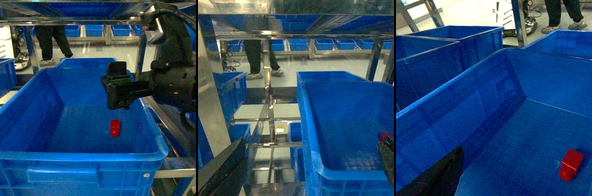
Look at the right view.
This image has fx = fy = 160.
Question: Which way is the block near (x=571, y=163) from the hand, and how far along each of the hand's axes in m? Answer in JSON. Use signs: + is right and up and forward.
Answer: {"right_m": 0.087, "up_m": -0.180, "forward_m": 0.128}

